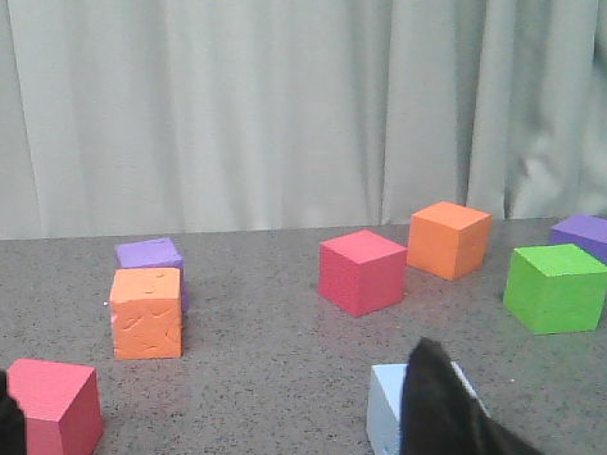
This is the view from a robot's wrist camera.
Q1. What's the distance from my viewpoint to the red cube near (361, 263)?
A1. about 596 mm

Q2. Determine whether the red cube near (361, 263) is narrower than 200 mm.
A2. yes

